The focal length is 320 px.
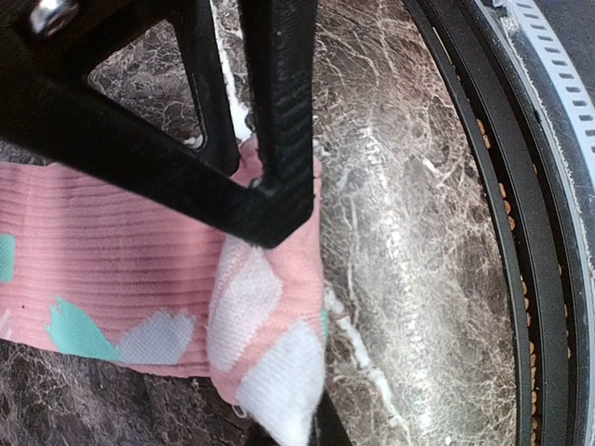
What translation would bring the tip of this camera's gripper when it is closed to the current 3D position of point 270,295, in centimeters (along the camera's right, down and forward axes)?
(-0.8, -3.5, -1.1)

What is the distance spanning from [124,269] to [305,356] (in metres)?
0.088

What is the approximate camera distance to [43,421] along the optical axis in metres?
0.119

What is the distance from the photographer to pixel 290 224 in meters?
0.072

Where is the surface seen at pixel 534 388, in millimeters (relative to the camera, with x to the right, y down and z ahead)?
(129, 87, 118)

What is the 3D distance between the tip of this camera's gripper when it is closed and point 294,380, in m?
0.031

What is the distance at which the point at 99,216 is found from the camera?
0.125 m

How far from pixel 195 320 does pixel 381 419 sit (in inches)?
3.60

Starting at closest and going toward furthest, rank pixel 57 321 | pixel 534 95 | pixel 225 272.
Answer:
pixel 225 272, pixel 57 321, pixel 534 95

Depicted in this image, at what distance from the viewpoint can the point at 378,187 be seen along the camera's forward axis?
5.40 inches

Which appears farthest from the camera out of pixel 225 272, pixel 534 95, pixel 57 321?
pixel 534 95

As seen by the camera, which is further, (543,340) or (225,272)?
(543,340)

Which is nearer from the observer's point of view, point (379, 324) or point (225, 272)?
point (225, 272)

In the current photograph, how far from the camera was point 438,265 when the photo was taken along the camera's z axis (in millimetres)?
130

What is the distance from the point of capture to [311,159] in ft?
0.216

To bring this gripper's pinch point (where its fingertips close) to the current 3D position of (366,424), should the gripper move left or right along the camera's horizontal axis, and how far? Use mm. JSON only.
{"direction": "right", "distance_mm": 32}

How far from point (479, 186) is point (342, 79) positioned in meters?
0.086

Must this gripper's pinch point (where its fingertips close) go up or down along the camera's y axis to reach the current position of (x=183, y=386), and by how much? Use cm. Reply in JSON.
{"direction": "down", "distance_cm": 1.8}

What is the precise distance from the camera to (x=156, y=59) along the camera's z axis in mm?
154

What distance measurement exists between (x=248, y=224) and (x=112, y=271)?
8.9 cm

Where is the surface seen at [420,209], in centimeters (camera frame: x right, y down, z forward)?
(5.9, -0.7, 13.5)

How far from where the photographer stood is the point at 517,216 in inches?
5.28

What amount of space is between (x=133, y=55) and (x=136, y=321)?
0.148 metres

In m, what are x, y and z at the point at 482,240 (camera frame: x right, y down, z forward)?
(0.091, 0.007, 0.131)

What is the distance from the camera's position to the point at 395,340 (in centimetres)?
12.5

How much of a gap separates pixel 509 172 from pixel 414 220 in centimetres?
6.4

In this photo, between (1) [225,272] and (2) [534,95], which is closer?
(1) [225,272]
